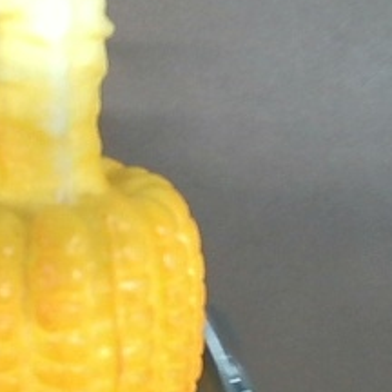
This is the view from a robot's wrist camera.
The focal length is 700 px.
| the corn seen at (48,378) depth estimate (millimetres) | 95 |
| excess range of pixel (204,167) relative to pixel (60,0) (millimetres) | 206 |
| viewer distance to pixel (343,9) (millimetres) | 308 |
